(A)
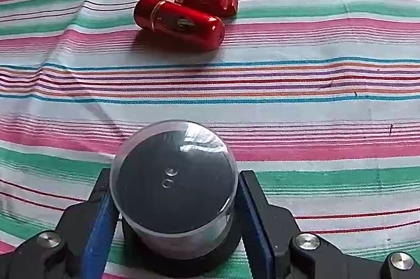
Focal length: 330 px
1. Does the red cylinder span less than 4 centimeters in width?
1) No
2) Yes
2) Yes
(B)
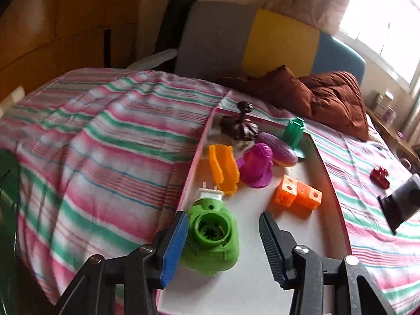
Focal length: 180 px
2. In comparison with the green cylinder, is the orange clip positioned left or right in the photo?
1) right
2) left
2) left
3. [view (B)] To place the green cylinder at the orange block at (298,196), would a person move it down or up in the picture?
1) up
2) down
2) down
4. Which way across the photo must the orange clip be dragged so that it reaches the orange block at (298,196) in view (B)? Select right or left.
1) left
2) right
2) right
